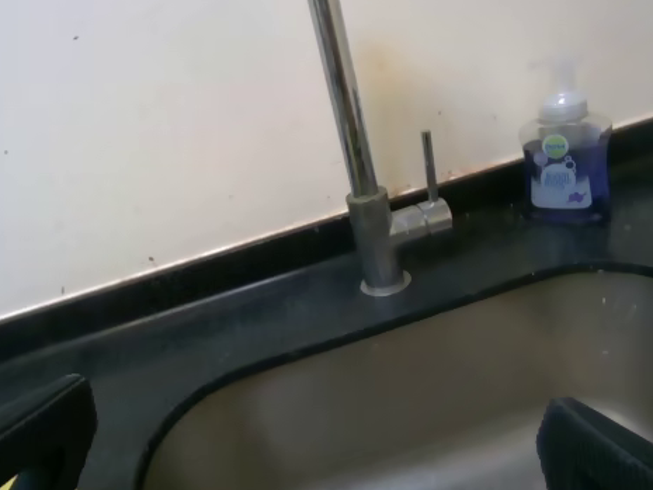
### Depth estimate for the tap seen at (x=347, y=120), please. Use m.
0.372

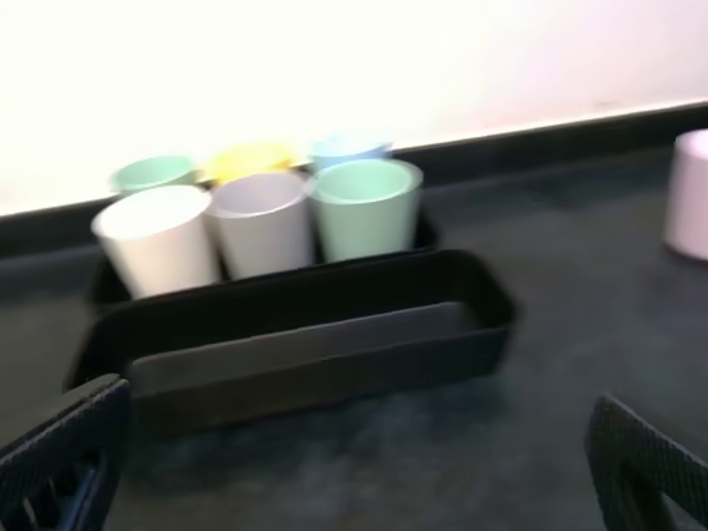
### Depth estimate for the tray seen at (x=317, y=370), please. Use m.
0.262

